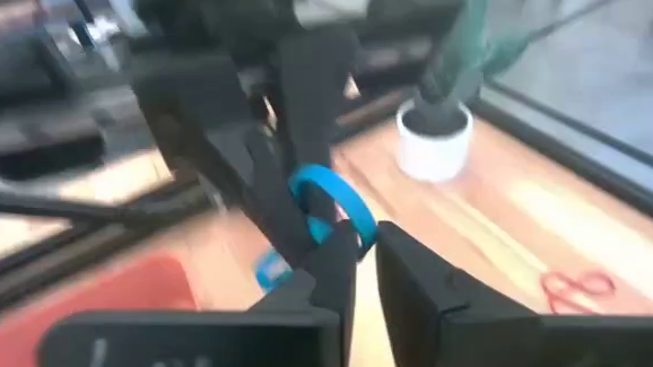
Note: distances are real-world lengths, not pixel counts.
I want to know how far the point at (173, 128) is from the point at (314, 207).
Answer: 0.056 metres
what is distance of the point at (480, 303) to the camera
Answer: 0.061 metres
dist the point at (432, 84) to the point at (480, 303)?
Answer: 0.393 metres
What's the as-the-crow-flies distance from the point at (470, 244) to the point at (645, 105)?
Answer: 2.335 metres
